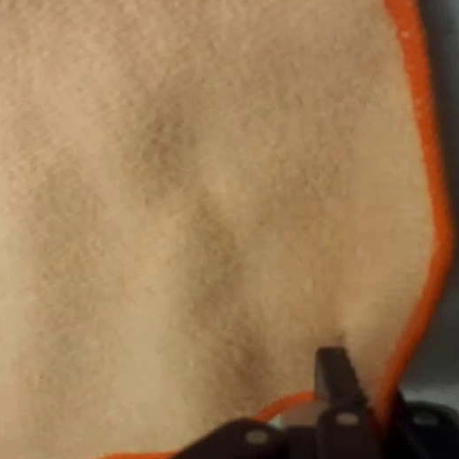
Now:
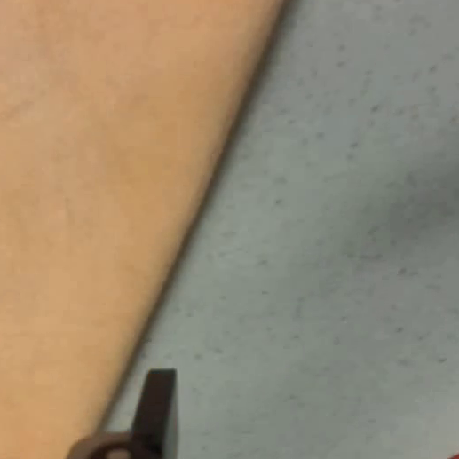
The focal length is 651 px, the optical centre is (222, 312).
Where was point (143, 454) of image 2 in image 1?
on the gripper
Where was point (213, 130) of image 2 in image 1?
out of view
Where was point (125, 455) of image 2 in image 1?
on the gripper
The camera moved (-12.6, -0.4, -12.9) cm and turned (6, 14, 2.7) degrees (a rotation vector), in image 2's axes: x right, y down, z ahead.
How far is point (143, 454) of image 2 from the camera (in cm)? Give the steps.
Same point in image 1: it moves with the camera, so can't triangulate
Depth by eye ≈ 11.7 cm
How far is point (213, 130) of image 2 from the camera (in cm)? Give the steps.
Same point in image 1: out of view, so can't triangulate
Depth by eye ≈ 24.2 cm
